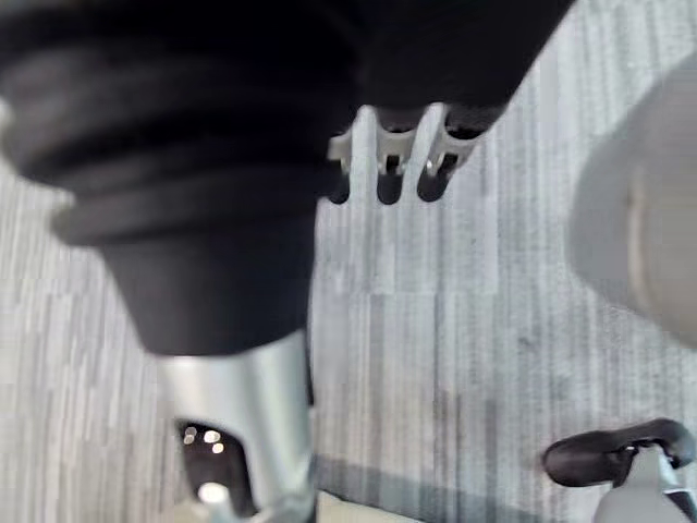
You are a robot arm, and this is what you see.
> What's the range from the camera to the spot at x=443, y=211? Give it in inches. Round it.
Around 23 in.
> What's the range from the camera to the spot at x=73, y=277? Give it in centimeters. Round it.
Its depth is about 112 cm.
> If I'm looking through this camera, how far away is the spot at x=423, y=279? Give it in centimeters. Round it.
That's 57 cm.
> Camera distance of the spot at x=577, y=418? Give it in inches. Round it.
Depth: 18 in.
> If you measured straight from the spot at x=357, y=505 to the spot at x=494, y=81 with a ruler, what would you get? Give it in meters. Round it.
Just about 0.67 m.
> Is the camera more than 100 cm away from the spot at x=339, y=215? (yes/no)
No
